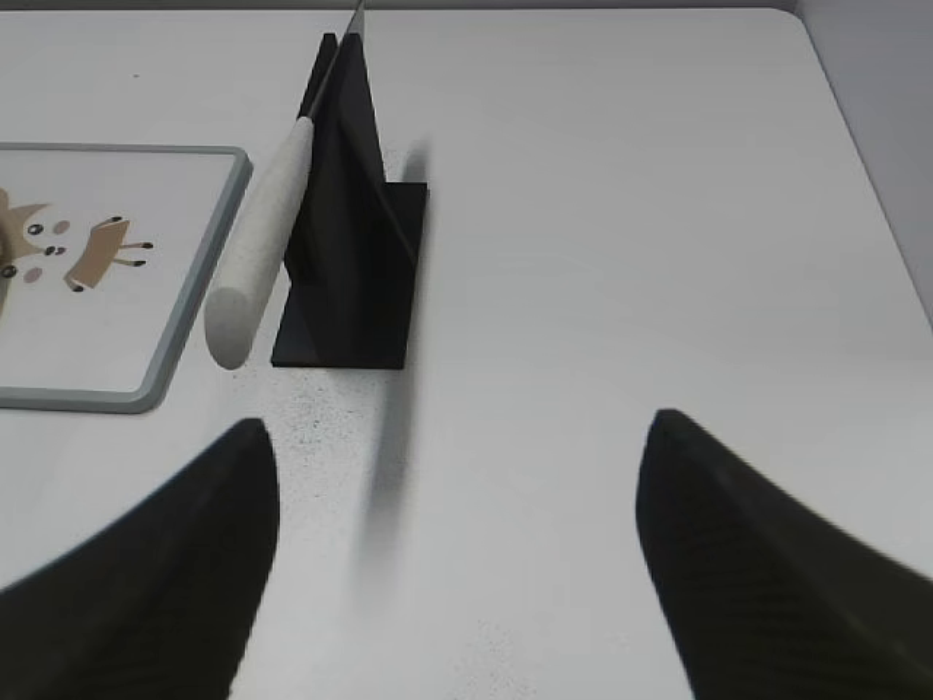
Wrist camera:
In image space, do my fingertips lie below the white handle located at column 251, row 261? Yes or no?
yes

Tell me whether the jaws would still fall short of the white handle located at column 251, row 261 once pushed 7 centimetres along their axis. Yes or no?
yes

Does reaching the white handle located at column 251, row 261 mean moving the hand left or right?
left

